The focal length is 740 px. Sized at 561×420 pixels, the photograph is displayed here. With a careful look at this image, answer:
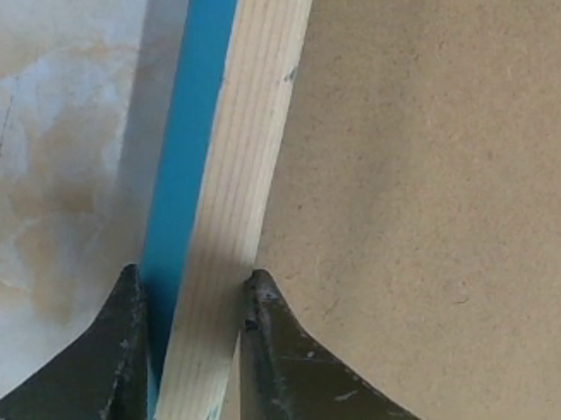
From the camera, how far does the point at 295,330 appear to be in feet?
0.366

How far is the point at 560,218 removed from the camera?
0.650ft

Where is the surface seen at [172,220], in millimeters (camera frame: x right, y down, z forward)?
(-21, 2, 140)

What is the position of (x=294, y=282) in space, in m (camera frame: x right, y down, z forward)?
(0.002, 0.016, 0.165)

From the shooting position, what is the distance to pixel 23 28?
0.412 ft

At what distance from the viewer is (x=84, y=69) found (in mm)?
133

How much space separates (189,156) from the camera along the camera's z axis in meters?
0.137

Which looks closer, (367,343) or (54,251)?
(54,251)

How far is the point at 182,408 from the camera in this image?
0.483 ft

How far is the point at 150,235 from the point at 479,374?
10.3 centimetres

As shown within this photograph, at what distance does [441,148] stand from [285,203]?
0.131 ft

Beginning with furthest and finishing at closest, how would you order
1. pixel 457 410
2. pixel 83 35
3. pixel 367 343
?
pixel 457 410
pixel 367 343
pixel 83 35

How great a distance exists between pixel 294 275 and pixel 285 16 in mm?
59

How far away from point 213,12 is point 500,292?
10.9 centimetres

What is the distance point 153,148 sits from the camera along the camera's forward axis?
14.4 cm

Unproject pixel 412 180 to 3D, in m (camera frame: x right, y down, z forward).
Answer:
(0.029, -0.007, 0.171)

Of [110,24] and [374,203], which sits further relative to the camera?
[374,203]

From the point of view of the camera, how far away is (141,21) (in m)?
0.135

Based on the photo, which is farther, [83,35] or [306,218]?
[306,218]

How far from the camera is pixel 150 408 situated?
0.145 metres

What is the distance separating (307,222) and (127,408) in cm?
6.9

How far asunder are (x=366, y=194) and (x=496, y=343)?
0.213 feet

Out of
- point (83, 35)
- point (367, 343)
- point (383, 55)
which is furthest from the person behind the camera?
point (367, 343)
